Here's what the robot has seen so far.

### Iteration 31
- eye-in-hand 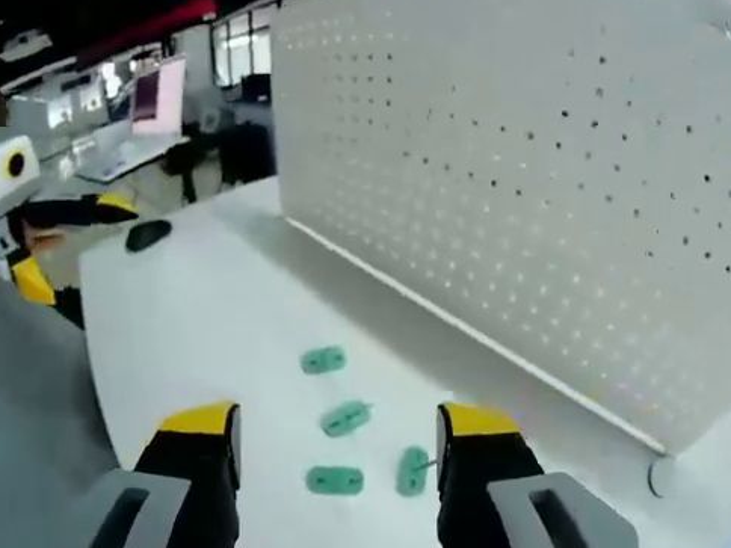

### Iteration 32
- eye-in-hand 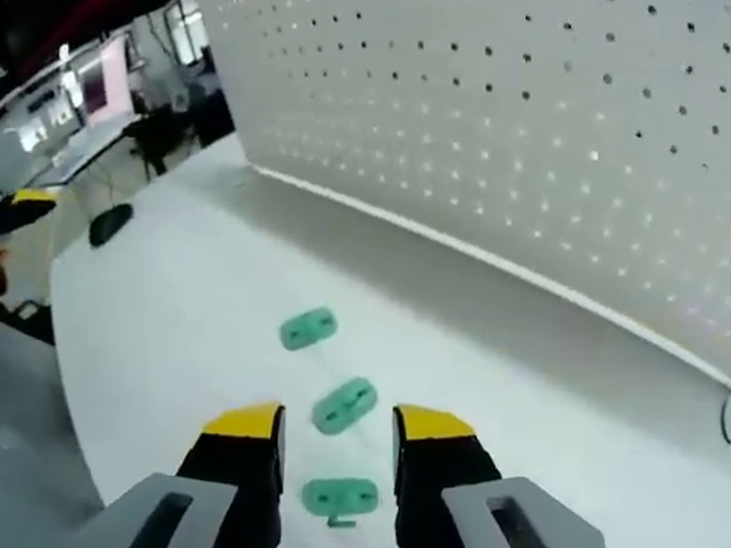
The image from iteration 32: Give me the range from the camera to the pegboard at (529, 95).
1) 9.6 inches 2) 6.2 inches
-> 2
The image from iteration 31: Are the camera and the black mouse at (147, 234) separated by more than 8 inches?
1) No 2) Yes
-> 2
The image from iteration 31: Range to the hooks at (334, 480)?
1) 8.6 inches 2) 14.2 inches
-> 1
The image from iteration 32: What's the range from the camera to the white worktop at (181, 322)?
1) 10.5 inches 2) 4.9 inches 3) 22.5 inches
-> 1
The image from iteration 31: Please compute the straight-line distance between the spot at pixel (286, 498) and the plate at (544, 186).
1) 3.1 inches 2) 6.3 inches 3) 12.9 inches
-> 3
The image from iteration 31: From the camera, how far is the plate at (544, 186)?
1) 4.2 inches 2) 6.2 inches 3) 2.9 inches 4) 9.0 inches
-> 4
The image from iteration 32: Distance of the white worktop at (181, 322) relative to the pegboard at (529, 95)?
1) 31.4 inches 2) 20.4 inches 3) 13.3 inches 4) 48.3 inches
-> 3
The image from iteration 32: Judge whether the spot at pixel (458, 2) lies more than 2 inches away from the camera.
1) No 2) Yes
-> 2
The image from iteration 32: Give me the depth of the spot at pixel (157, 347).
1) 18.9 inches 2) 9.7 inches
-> 2
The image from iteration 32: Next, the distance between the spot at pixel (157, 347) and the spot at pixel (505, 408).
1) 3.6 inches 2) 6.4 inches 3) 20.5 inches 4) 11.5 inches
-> 4
